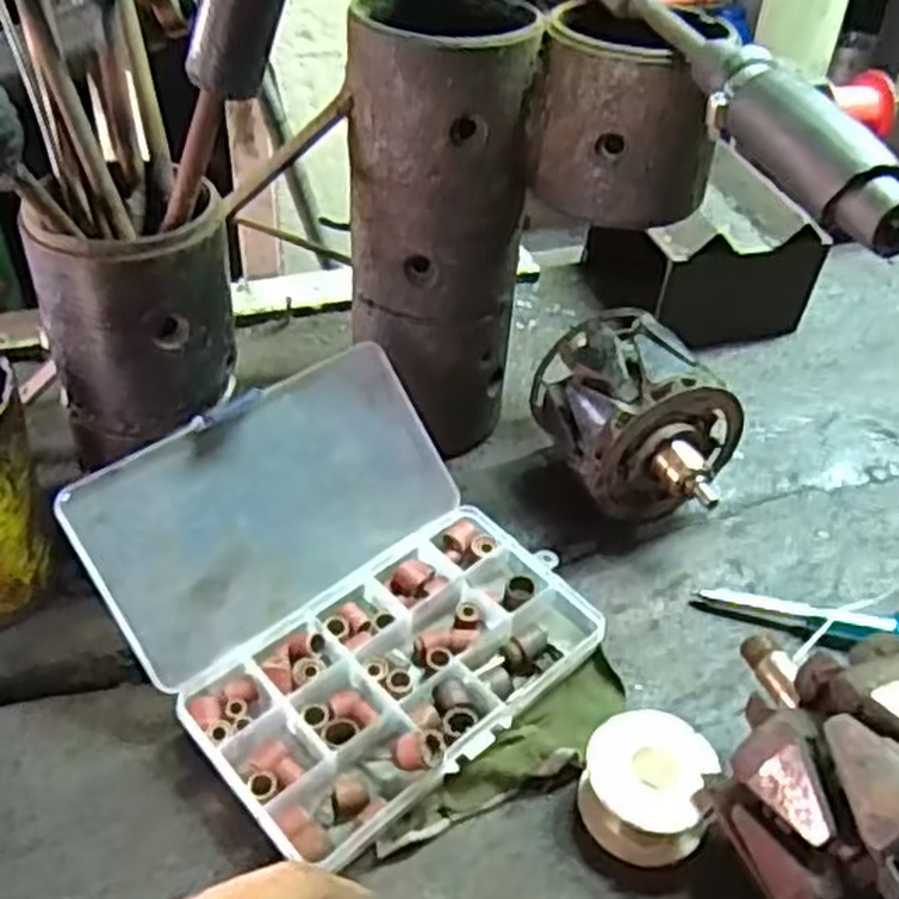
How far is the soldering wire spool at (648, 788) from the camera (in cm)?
38.5
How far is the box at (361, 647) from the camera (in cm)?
41.3
